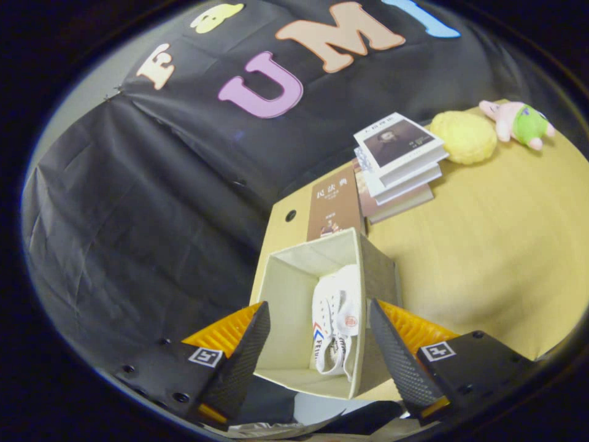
- In three-dimensional space, how far apart are the spot at pixel 246,207 and the spot at pixel 359,171? Reply in plain English.
- Somewhere around 654 millimetres.
- What distance is there between the box located at 298,289 and the spot at pixel 328,174? Reply in plain English.
- Somewhere around 524 millimetres.
- the box located at 298,289 vs the spot at pixel 359,171, which is further away
Reply in plain English.
- The more distant is the spot at pixel 359,171.
- Where along the depth axis is the spot at pixel 389,159, counting from the camera? Reply in plain English.
- I'd estimate 393 millimetres.
- Which one is closer to the lens, the spot at pixel 246,207 or the spot at pixel 302,279, in this image? Reply in plain English.
- The spot at pixel 302,279, it seems.
